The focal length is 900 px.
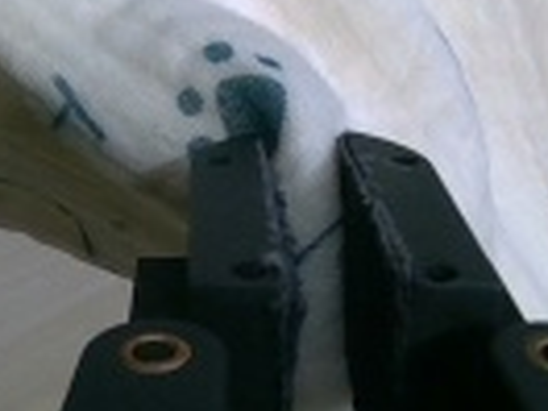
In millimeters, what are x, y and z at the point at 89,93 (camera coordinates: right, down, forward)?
(-20, -12, 95)

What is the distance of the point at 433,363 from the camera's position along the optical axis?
0.076m

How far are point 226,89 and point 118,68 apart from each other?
1.2 centimetres

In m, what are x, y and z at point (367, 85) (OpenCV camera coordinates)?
(0.012, -0.016, 0.119)

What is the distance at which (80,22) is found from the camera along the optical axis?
9.6cm

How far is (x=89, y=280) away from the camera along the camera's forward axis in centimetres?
35.3

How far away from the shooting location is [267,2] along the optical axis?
118 millimetres

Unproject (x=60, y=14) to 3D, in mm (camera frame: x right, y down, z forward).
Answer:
(-23, -21, 96)

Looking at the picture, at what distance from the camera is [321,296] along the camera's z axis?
96 mm

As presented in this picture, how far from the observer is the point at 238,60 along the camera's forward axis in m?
0.097

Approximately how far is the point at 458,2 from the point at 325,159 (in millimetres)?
89

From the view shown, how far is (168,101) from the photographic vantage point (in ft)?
0.313

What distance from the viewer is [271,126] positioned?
0.096 metres

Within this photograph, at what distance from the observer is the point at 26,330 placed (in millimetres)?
332

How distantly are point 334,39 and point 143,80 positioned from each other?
3.4 centimetres
